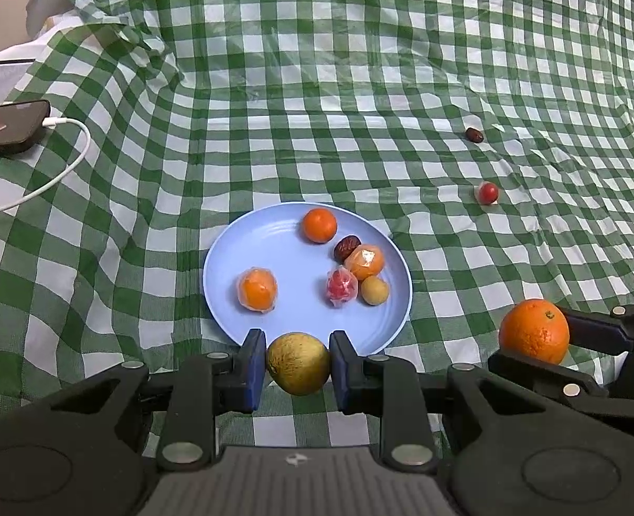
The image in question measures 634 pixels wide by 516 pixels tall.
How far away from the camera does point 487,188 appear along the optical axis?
0.488 m

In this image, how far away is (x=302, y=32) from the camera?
578 millimetres

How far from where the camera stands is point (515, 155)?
0.585m

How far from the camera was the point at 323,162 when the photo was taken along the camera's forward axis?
0.518 metres

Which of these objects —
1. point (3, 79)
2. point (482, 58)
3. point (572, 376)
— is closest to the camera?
point (572, 376)

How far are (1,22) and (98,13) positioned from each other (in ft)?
1.700

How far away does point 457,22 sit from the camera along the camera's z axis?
607 millimetres

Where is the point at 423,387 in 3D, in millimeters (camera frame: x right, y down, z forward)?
(27, 33, 93)

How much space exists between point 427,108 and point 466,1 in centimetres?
25.2

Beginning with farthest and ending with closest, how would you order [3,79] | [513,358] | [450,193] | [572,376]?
1. [450,193]
2. [3,79]
3. [513,358]
4. [572,376]

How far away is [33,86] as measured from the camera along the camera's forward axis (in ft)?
1.011

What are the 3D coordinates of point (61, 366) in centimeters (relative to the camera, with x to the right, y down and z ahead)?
(-16.6, 7.3, 20.8)

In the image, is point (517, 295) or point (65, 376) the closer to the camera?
point (65, 376)

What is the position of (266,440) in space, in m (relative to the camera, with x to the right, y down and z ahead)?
(-0.038, 0.144, 0.282)

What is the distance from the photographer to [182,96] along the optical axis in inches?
22.07

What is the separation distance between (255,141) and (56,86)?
0.286m

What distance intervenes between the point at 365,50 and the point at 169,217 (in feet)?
1.480

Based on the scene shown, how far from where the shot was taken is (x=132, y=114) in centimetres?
44.3

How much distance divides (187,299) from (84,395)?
0.284 m

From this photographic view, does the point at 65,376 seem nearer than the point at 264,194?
Yes

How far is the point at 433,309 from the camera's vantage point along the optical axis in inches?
15.04

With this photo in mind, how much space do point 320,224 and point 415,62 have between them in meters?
0.425

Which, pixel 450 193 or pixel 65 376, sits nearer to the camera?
pixel 65 376
